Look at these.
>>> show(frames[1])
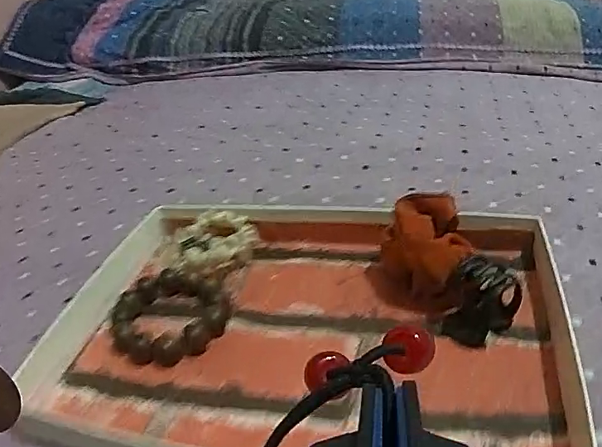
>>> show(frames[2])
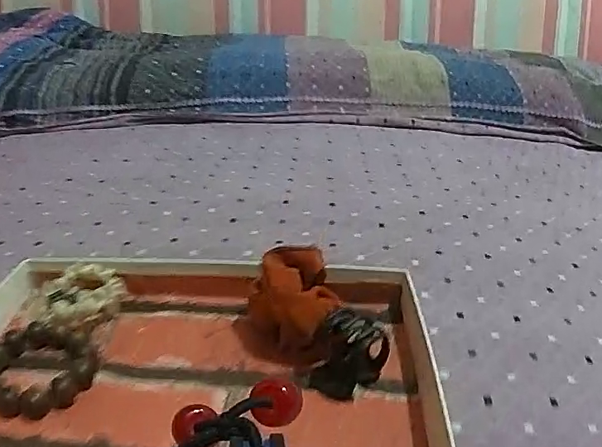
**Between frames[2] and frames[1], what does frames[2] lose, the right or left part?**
left

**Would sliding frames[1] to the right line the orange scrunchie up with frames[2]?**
no

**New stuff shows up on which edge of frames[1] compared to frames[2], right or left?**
left

